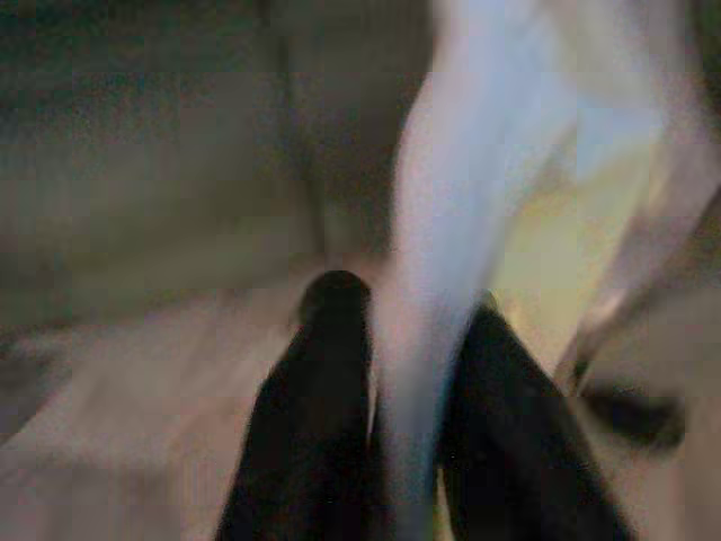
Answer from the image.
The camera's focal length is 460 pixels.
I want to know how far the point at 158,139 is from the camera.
21.2 inches
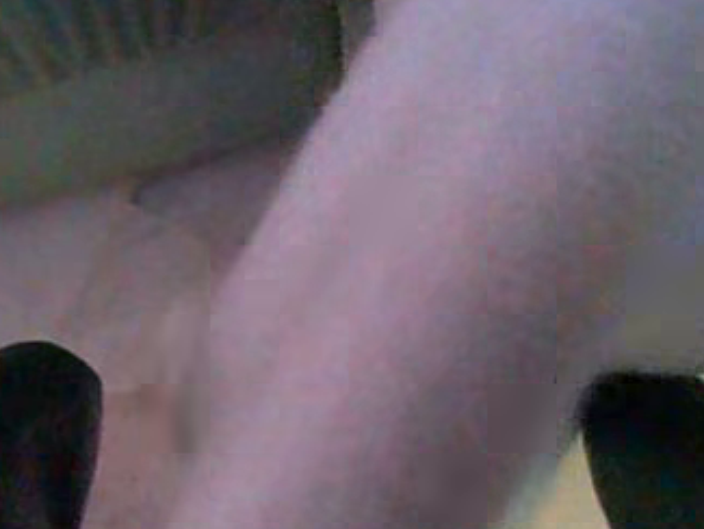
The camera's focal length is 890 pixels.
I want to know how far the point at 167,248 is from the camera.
33.1 inches
